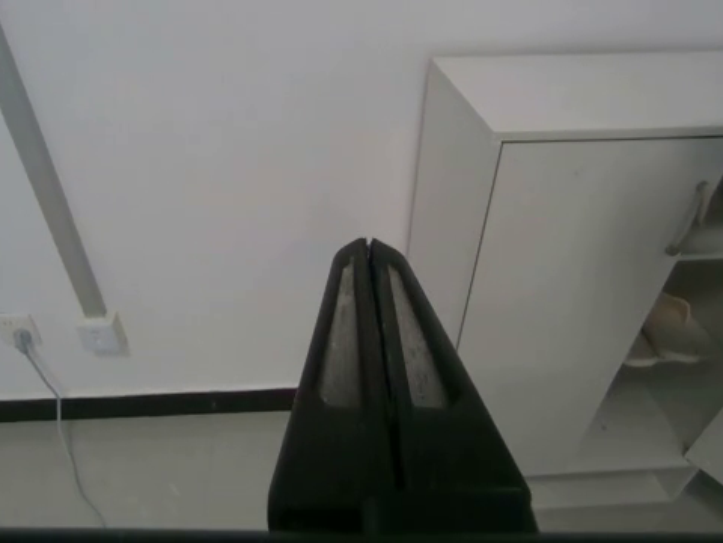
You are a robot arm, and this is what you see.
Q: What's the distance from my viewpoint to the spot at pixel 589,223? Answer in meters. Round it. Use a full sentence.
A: From the viewpoint of this photo, the spot at pixel 589,223 is 0.49 m away.
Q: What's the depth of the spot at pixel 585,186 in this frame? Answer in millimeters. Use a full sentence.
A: From the viewpoint of this photo, the spot at pixel 585,186 is 464 mm away.
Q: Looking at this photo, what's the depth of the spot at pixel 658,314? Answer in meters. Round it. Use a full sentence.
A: In camera coordinates, the spot at pixel 658,314 has a depth of 0.80 m.
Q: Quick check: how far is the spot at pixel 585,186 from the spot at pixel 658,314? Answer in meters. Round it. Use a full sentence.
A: The distance of the spot at pixel 585,186 from the spot at pixel 658,314 is about 0.45 m.
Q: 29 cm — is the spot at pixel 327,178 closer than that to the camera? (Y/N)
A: N
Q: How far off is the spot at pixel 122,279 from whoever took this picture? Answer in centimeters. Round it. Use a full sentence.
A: The spot at pixel 122,279 appears at a camera distance of 77 cm.
